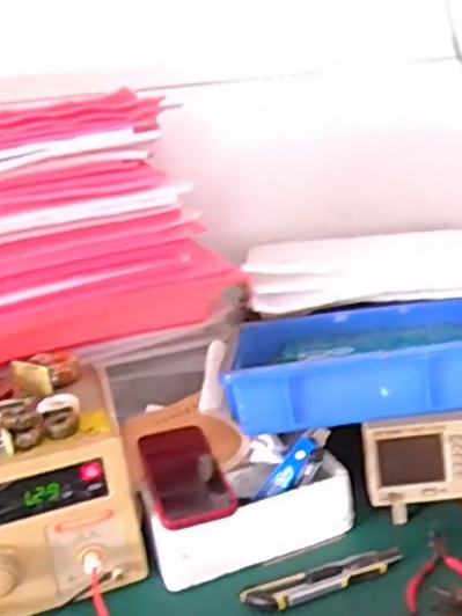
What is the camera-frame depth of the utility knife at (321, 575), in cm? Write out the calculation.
Edge pixels: (243, 604), (402, 555)
True size parallel to the image plane: about 16.4 cm
Size in the image = sqrt((402 - 243)^2 + (604 - 555)^2) = 166 px
Focal length: about 730 px
Distance from the camera = focal length * true size / size in the image = 730 * 16.4 / 166 = 72.1 cm
